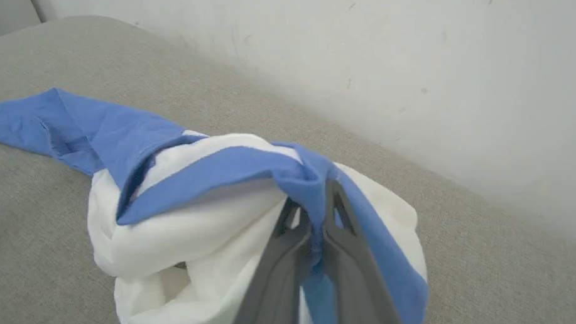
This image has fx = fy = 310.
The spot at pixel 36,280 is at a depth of 26 centimeters.
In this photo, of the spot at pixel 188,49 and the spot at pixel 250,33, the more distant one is the spot at pixel 188,49.
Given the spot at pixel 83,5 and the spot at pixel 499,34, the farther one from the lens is the spot at pixel 83,5.
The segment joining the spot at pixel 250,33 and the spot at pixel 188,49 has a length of 21 centimeters.
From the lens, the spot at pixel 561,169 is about 41 centimeters away.
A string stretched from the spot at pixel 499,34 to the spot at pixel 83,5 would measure 103 centimeters.
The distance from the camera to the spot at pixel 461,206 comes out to 37 centimeters.
